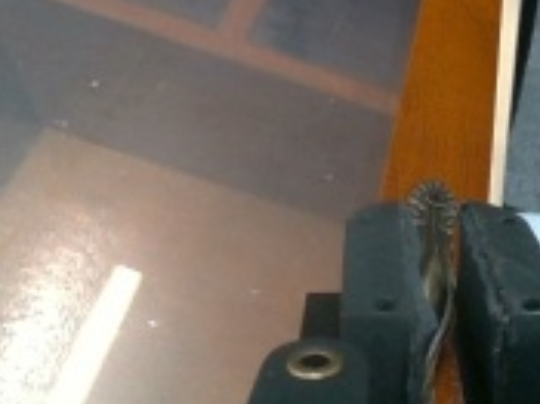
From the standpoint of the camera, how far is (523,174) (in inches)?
47.61

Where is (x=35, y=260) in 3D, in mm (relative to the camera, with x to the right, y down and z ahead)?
(-59, 15, 179)

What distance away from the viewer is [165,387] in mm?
165

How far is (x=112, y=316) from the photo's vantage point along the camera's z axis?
17.3cm

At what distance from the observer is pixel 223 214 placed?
19.3 cm

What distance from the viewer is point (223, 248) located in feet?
0.614

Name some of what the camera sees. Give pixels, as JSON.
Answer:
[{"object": "small metal clasp", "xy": [430, 214]}]

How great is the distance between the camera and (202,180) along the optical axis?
19.8cm

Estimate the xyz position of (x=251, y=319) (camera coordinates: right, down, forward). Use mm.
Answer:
(-4, 31, 177)

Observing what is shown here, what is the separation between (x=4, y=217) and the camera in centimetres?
18.4

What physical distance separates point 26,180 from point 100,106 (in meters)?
0.032

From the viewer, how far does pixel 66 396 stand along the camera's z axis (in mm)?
157
